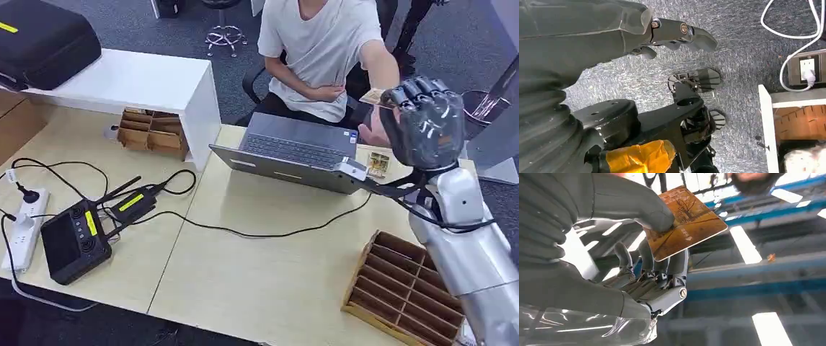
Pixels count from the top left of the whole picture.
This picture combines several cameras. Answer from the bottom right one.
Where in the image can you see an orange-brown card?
(686,221)

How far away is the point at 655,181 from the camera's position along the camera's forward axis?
5.321 feet

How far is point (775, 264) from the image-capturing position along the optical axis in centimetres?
216.0
